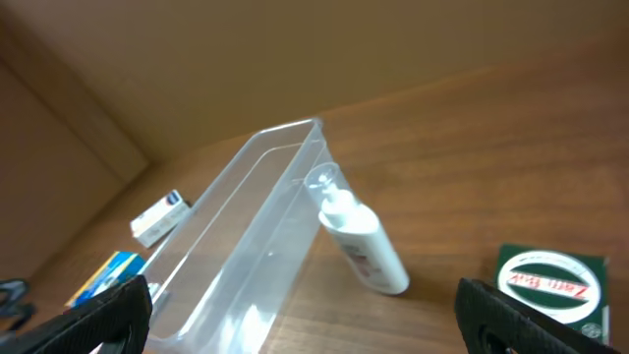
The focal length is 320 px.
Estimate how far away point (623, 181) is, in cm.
27.9
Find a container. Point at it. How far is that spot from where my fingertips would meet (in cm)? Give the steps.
Where the fingertips would meet: pixel (310, 293), depth ≈ 9.5 cm
Container: pixel (223, 273), depth ≈ 27.5 cm
Ahead = object depth - fingertip depth = 27.5 - 9.5 = 18.0 cm
Right of the fingertips ≈ -7.6 cm
Down from the fingertips ≈ 5.0 cm
Straight-line distance = sqrt(ahead^2 + right^2 + down^2) = sqrt(18.0^2 + (-7.6)^2 + 5.0^2) = 20.2 cm
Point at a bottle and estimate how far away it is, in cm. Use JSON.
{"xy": [350, 220], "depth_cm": 25.0}
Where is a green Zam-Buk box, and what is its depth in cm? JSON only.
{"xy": [555, 280], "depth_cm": 22.0}
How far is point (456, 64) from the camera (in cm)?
54.7
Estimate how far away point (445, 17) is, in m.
0.502
